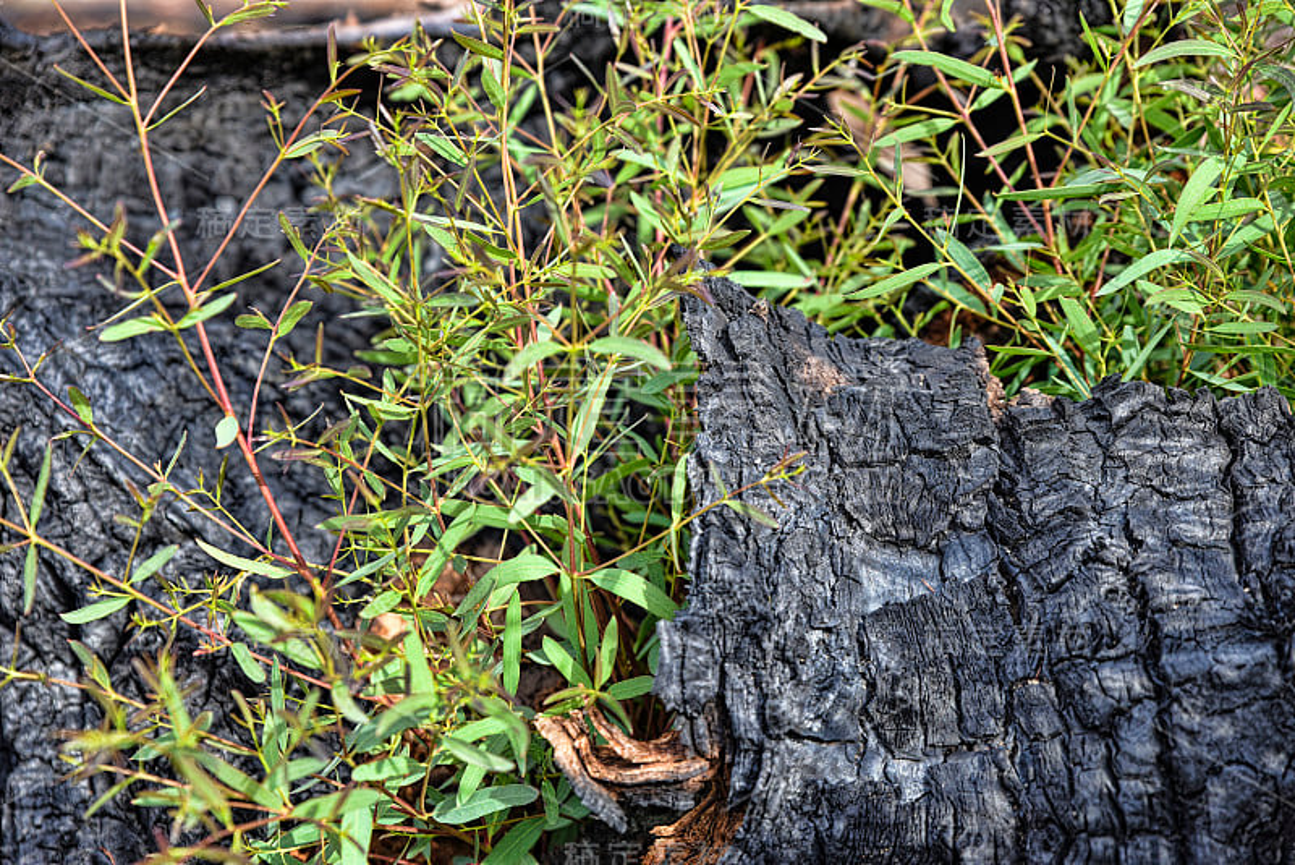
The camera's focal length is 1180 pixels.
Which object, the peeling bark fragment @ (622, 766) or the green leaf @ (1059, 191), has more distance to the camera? It would be the green leaf.
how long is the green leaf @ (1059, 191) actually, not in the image It's about 58 millimetres long.
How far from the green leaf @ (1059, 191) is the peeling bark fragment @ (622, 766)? My estimate is 344 millimetres.
